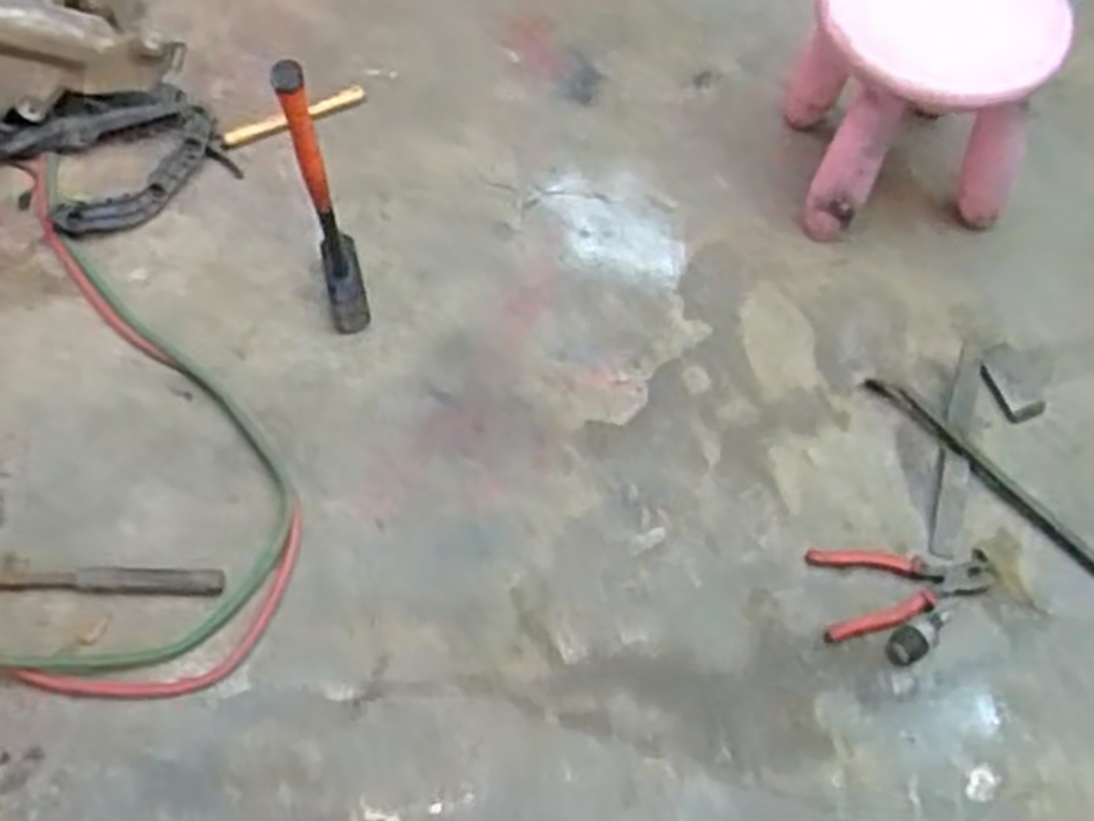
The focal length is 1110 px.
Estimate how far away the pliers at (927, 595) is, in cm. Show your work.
Opposite edges: (826, 628), (988, 587)
True span parallel to the image plane ≈ 18.9 cm
Span in pixels = √((988 − 826)² + (628 − 587)²) = 167 px
Depth = focal length × true span / span in pixels = 1110 × 18.9 / 167 = 125.6 cm
